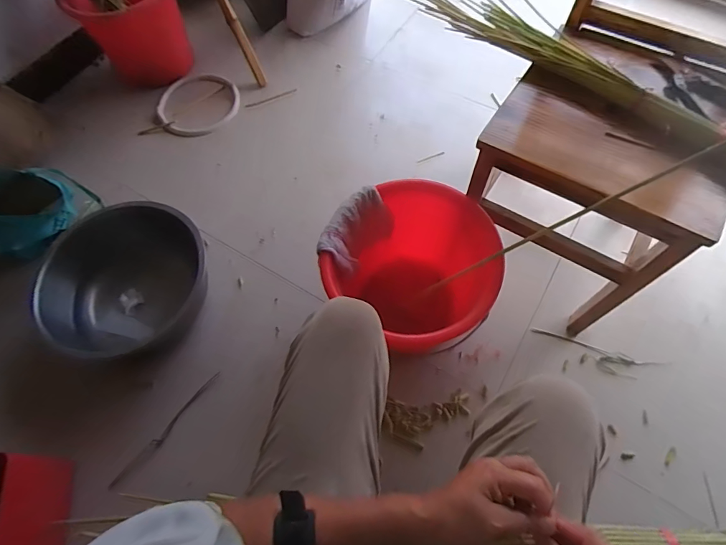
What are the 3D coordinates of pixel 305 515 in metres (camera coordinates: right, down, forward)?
(-0.053, 0.223, 0.373)

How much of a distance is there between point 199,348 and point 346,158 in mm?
674

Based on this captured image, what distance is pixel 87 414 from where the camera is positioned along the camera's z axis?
40.83 inches

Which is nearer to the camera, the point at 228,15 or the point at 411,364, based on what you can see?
the point at 411,364

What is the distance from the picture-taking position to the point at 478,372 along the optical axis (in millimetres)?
948

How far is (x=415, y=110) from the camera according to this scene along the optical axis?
1325 mm

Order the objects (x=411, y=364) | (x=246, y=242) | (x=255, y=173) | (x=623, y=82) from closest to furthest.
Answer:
1. (x=623, y=82)
2. (x=411, y=364)
3. (x=246, y=242)
4. (x=255, y=173)

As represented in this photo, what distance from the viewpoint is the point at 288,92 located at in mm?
1340

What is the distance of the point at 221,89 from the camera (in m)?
1.36

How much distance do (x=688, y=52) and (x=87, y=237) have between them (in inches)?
51.81

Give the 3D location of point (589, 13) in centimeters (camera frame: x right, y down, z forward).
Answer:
(42.9, -49.1, 77.2)

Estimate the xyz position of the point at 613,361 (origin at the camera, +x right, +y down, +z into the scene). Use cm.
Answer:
(57.7, 20.5, 93.9)

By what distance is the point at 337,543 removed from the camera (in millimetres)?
387

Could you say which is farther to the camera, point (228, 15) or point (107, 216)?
point (228, 15)

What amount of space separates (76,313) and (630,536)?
3.872ft

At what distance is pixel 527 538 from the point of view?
40.7 centimetres

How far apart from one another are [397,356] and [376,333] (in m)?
0.43

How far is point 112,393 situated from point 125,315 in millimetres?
208

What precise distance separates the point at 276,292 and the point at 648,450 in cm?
91.7

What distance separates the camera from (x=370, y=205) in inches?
32.19

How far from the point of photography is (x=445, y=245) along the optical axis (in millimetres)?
893

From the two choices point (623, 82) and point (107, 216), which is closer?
point (623, 82)

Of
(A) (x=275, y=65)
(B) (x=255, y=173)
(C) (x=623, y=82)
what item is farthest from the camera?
(A) (x=275, y=65)
